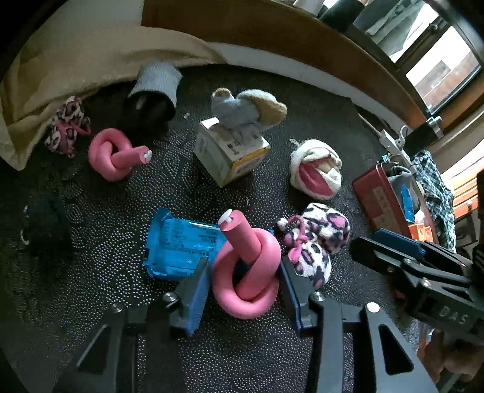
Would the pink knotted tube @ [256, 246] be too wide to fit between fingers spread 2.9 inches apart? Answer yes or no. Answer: No.
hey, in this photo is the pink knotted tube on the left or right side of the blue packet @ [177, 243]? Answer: Right.
